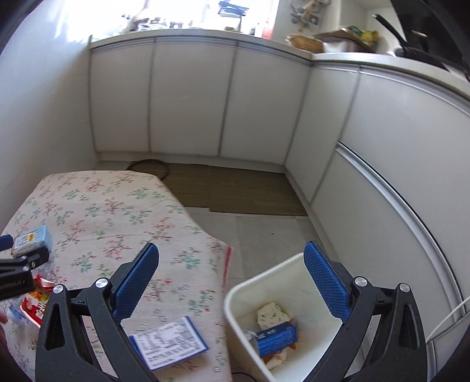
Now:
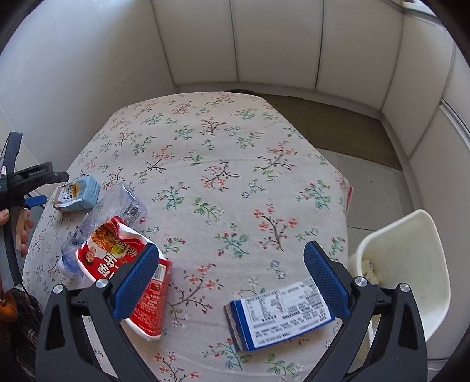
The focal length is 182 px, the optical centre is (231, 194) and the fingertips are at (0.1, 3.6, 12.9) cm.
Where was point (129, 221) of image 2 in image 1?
[55, 280]
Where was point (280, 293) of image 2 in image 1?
[159, 330]
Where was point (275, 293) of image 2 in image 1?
[156, 330]
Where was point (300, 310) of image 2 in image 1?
[177, 342]
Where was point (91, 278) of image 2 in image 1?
[34, 322]
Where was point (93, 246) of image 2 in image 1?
[29, 297]
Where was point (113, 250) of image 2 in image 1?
[42, 298]
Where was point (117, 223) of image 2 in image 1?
[40, 278]
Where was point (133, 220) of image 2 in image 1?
[58, 280]
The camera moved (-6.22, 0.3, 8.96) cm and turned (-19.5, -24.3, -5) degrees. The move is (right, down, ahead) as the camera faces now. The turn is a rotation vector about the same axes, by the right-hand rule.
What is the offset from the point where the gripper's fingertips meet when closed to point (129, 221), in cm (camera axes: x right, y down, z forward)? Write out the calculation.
Same point in image 1: (55, 280)
Lens distortion: too large to triangulate
Depth by eye ~ 20.4 cm
Right of the camera ~ -13.2 cm
Down from the camera ~ 3.5 cm
From the fingertips = (right, down, depth) - fingertips = (-13.2, 3.5, 20.4) - (0.1, 3.6, 12.9) = (-13.3, -0.1, 7.5) cm
Would the fingertips close on that exact spot? no
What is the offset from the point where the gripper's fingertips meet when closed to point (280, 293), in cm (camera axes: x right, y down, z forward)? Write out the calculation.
Same point in image 1: (159, 330)
Lens distortion: too large to triangulate
Depth by eye ~ 15.1 cm
Right of the camera ~ 4.7 cm
Down from the camera ~ 9.6 cm
From the fingertips = (right, down, depth) - fingertips = (4.7, 9.6, 15.1) - (0.1, 3.6, 12.9) = (4.6, 6.0, 2.2) cm
Would the fingertips close on that exact spot? no
